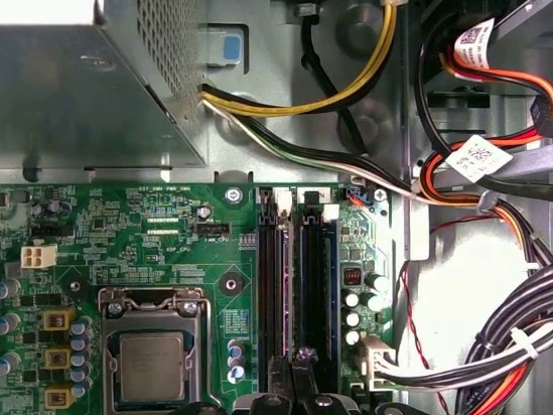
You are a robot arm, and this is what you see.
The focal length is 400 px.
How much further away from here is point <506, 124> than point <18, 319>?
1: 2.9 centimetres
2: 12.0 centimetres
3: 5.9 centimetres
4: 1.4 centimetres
1: 2.9 centimetres
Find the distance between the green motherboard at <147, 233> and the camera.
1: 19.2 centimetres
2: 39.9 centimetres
1: 19.2 centimetres
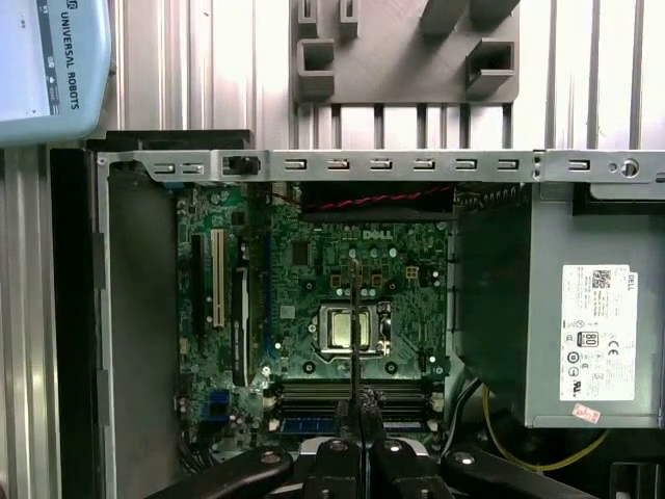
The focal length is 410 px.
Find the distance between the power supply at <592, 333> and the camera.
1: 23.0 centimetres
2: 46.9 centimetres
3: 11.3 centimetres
1: 23.0 centimetres
